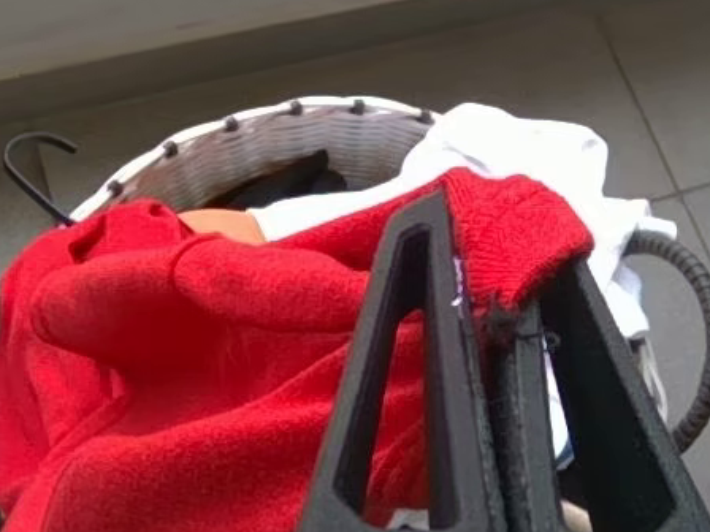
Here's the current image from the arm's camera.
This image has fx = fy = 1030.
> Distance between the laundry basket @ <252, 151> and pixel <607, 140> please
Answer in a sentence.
It comes to 55.1 centimeters.
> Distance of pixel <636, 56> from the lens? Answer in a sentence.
I'd estimate 112.8 centimeters.
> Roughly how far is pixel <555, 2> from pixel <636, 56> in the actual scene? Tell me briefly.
Best guess: 10.9 centimeters.
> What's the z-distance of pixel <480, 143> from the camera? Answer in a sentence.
That's 62.6 centimeters.
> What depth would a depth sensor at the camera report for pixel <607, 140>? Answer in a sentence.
I'd say 108.6 centimeters.
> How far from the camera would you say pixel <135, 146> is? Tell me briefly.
About 99.4 centimeters from the camera.
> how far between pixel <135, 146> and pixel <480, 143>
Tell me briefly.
Just about 46.8 centimeters.
